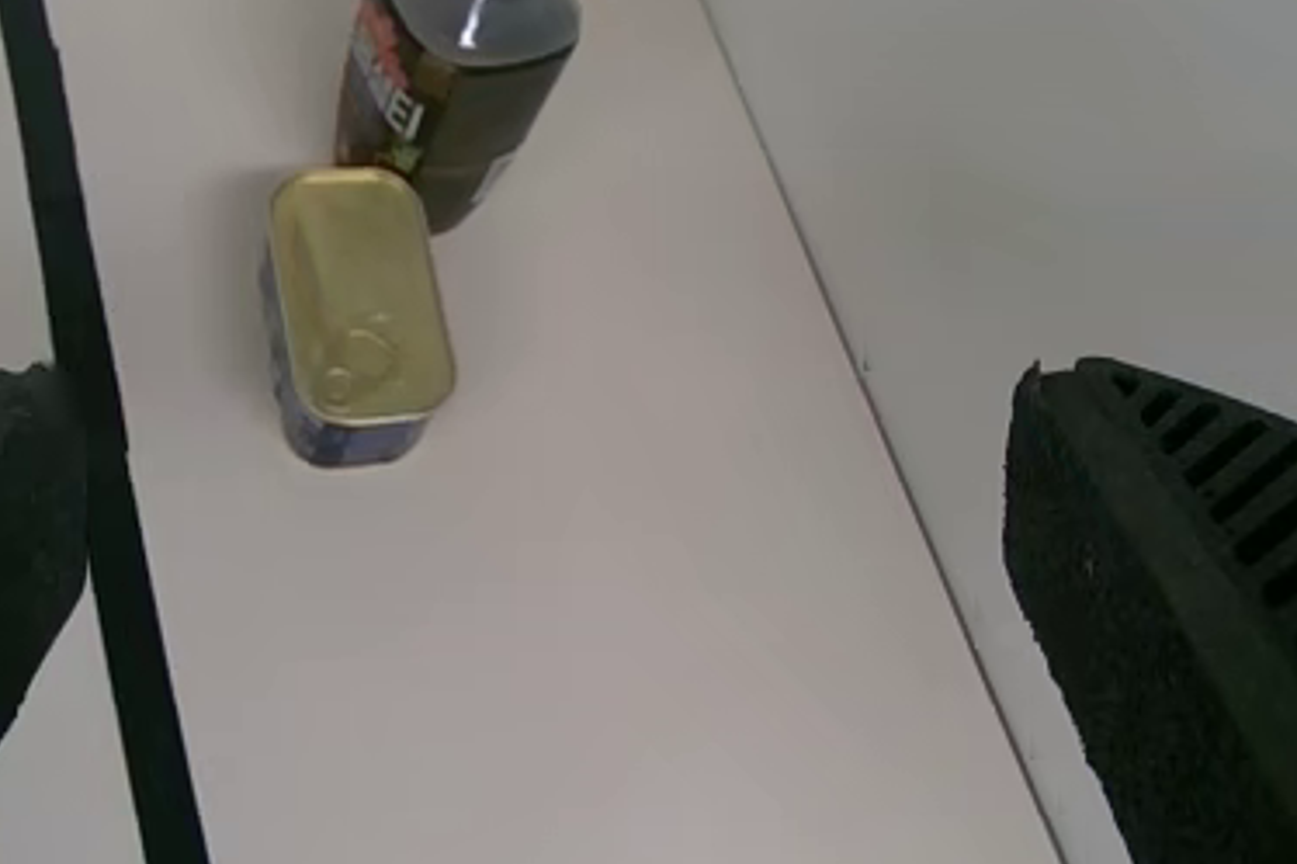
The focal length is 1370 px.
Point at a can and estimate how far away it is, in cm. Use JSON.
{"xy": [351, 296], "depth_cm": 47.6}
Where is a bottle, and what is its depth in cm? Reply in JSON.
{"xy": [469, 19], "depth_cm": 44.9}
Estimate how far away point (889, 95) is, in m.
0.57
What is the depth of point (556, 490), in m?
0.52
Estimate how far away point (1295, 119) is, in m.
0.41
